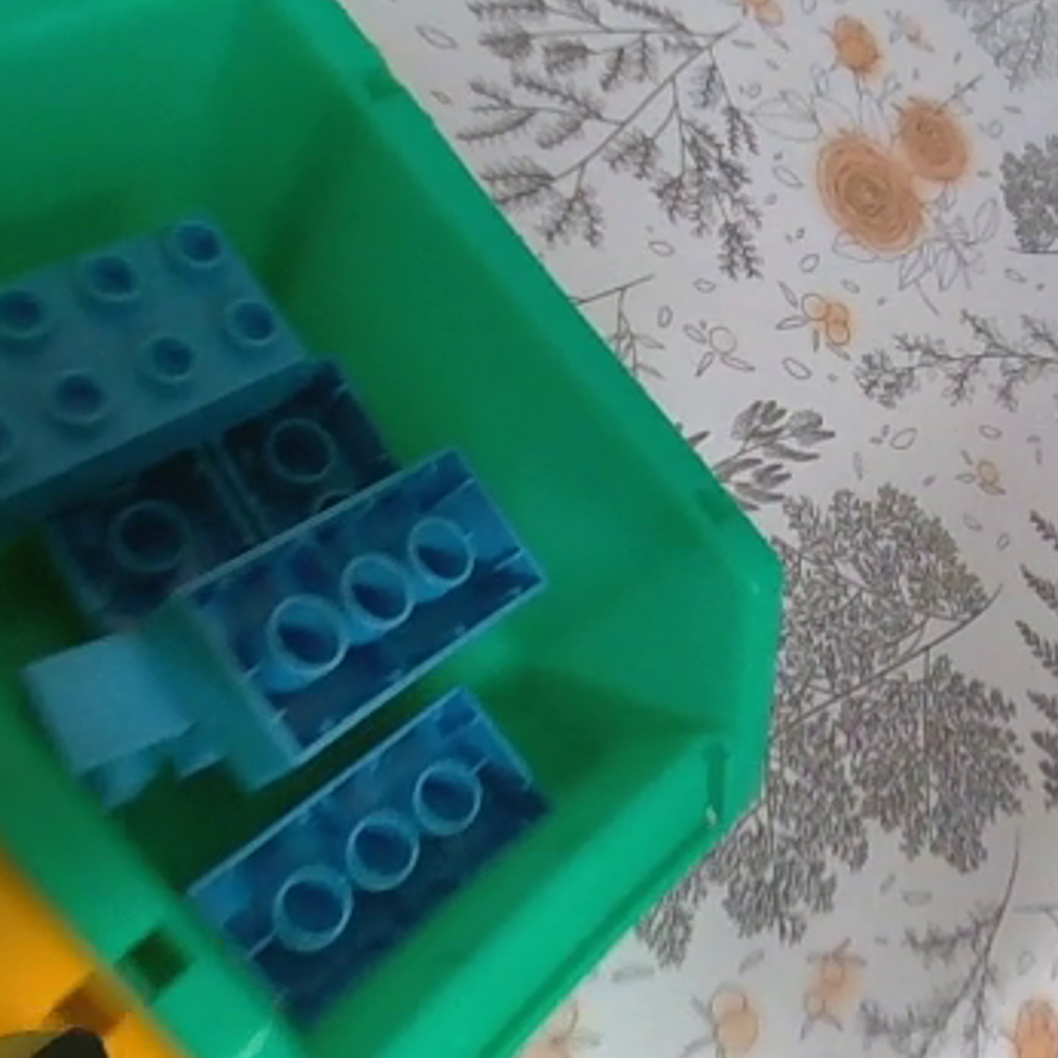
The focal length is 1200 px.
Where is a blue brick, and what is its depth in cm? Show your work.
Pixel: (29, 392)
Edge pixels: (36, 269), (132, 471)
Size in pixels = √((132 - 36)² + (471 - 269)²) = 224 px
Real size ≈ 3.4 cm
Depth = focal length · real size / size in pixels = 1200 · 3.4 / 224 = 18.2 cm
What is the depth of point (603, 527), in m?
0.219
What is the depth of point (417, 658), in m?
0.202
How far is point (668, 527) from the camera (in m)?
0.208
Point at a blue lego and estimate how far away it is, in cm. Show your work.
Pixel: (362, 860)
Edge pixels: (324, 786), (423, 919)
Size in pixels = √((423 - 324)² + (919 - 786)²) = 166 px
Real size ≈ 3.0 cm
Depth = focal length · real size / size in pixels = 1200 · 3.0 / 166 = 21.7 cm
